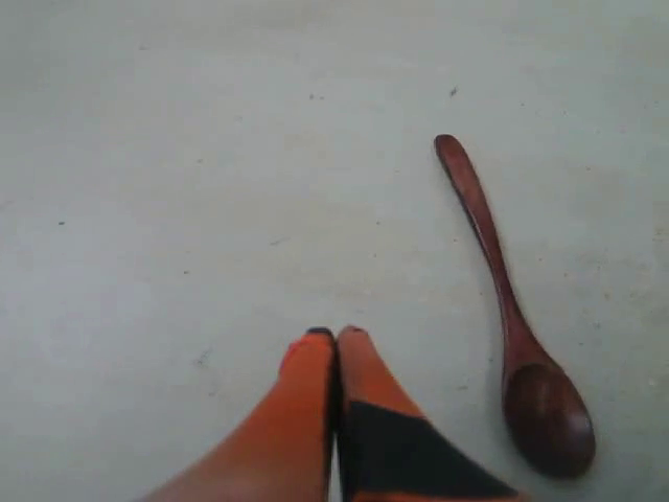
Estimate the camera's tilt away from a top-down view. About 17°.
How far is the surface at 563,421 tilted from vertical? About 78°.
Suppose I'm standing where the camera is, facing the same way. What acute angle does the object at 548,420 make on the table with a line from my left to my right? About 71°.
